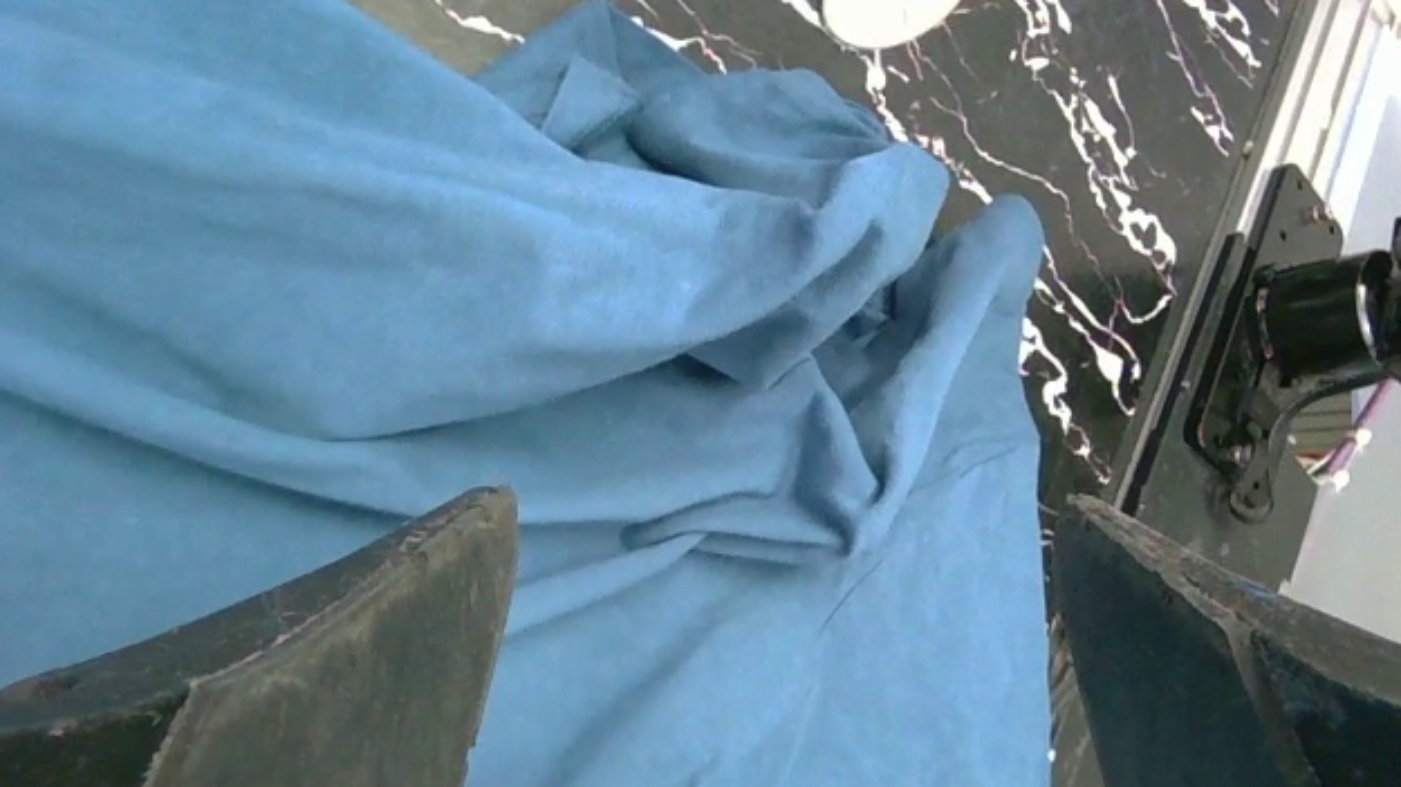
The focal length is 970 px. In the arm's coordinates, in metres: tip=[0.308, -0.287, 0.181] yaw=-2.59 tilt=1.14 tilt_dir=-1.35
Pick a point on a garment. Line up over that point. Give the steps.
Garment: at (294, 283)
Where the gripper would land: (472, 530)
Offset right in the picture: about -0.057 m
Offset up in the picture: about 0.053 m
Picture right, in the arm's axes = (cos(yaw), sin(yaw)) = (cos(-2.59), sin(-2.59)) = (-0.852, -0.524)
Picture up, in the arm's axes = (-sin(yaw), cos(yaw)) = (0.524, -0.852)
Move = offset right * picture right + offset up * picture up = -0.057 * (-0.852, -0.524) + 0.053 * (0.524, -0.852) = (0.076, -0.015) m
Goal = tip + move = (0.308, -0.287) + (0.076, -0.015) = (0.384, -0.302) m
Length of the move = sqrt(0.076^2 + (-0.015)^2) = 0.077 m
Lined up before moving (within 0.02 m)? 0.077 >= 0.02, so no
